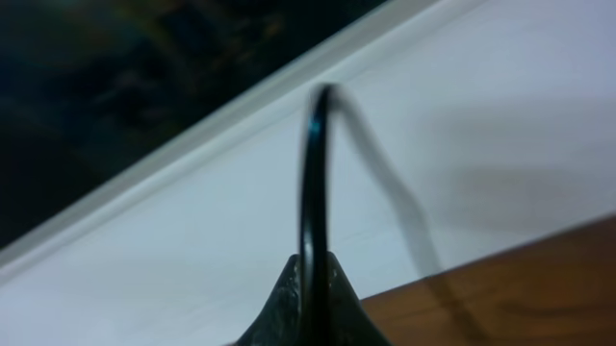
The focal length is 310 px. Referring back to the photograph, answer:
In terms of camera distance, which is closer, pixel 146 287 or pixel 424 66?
pixel 424 66

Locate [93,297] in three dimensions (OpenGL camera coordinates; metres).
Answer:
(-0.320, -0.191, -0.468)

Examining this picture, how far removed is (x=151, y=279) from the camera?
1.476ft

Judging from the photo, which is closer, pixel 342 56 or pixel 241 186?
pixel 342 56

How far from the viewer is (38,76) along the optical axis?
80.7 cm

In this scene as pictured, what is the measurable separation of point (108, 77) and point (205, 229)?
2.145ft

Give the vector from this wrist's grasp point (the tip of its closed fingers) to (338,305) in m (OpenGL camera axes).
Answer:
(0.007, 0.007, 0.029)

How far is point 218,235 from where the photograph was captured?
1.326 feet

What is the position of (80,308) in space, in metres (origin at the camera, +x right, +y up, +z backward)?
(-0.350, -0.213, -0.481)

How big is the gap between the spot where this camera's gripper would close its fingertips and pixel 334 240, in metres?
0.34

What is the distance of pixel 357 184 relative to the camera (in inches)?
14.51

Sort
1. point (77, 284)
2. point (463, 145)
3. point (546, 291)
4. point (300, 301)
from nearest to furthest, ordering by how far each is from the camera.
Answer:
point (300, 301) → point (463, 145) → point (546, 291) → point (77, 284)

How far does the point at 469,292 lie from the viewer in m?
0.45

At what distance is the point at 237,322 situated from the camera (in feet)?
1.75

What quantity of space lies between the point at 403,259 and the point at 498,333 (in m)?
0.14

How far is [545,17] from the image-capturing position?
270 mm

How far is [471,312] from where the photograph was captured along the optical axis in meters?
0.43

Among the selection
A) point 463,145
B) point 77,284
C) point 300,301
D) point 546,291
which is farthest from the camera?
point 77,284

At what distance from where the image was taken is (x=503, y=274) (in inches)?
17.29

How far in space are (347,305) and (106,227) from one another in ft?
1.34

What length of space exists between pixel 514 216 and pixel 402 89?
0.870 ft

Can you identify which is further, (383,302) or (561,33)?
(383,302)

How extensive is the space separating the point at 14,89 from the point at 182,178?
32.50 inches

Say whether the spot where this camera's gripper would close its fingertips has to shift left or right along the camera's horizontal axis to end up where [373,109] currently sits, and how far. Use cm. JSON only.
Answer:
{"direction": "right", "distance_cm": 6.9}

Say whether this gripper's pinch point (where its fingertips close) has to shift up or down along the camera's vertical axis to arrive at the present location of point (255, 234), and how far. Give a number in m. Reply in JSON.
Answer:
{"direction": "down", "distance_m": 0.047}

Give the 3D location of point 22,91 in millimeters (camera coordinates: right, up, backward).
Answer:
(-755, 213, -827)

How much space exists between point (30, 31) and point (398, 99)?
91.6 centimetres
